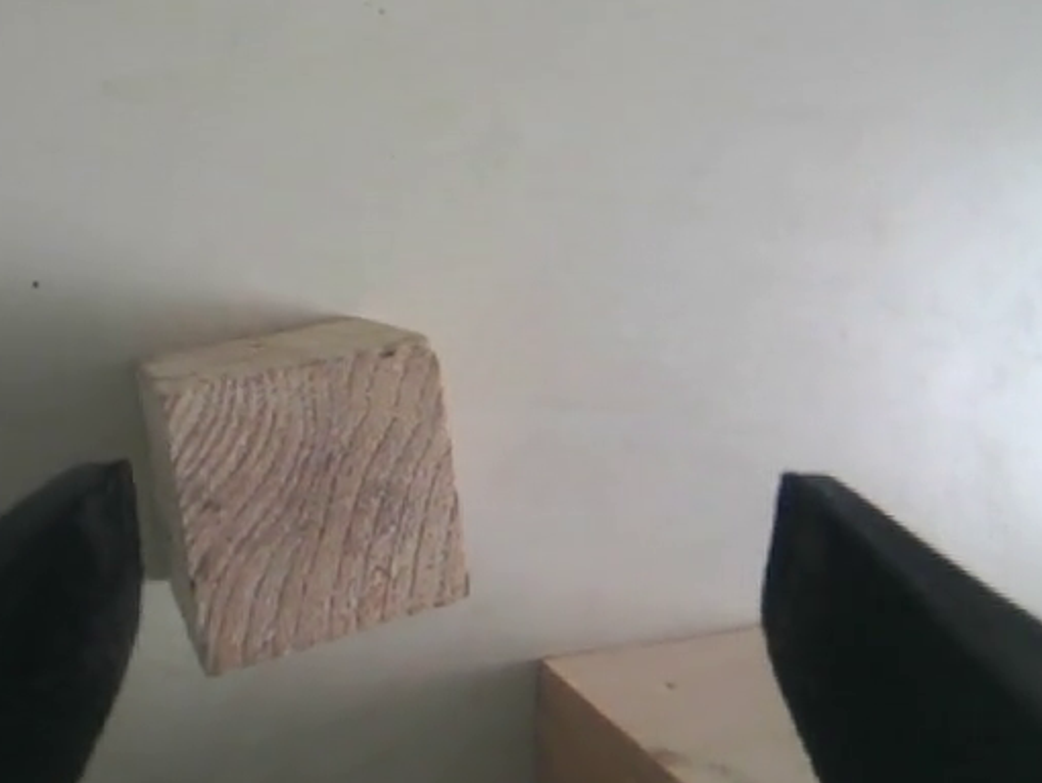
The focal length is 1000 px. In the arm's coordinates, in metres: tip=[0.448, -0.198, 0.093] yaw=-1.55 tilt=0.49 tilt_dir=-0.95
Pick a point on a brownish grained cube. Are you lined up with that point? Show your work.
Brownish grained cube: at (307, 501)
Spot straight below the gripper: (328, 430)
Error right in the image: about -0.003 m
Error up in the image: about -0.012 m
Image right, in the arm's axes = (cos(yaw), sin(yaw)) = (cos(-1.55), sin(-1.55)) = (0.021, -1.000)
Image up, in the arm's axes = (-sin(yaw), cos(yaw)) = (1.000, 0.021)
Move = error right * image right + error up * image up = -0.003 * (0.021, -1.000) + (-0.012) * (1.000, 0.021) = (-0.012, 0.003) m
Goal = tip + move = (0.448, -0.198) + (-0.012, 0.003) = (0.436, -0.195) m
Length of the move = sqrt((-0.012)^2 + 0.003^2) = 0.012 m
Lined up (within 0.02 m)? 0.012 < 0.02, so yes
